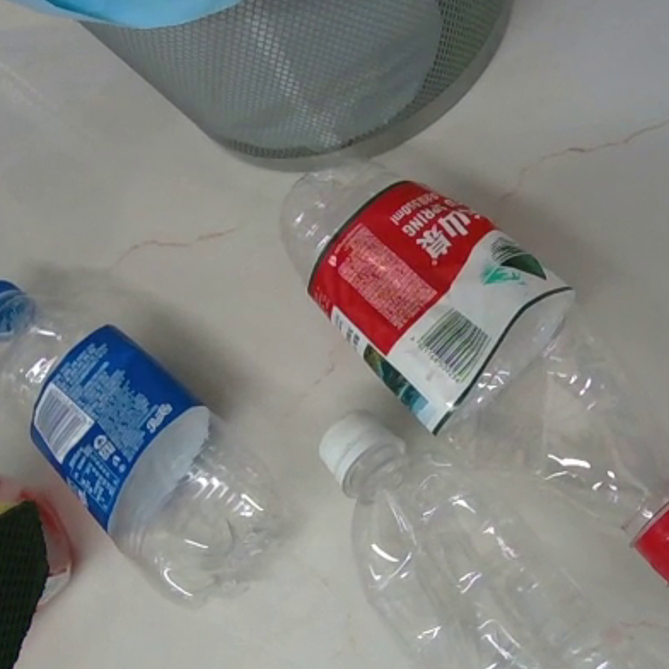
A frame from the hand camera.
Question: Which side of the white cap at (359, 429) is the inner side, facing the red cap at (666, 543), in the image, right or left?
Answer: right

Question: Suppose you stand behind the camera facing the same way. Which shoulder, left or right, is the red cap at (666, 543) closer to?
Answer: right

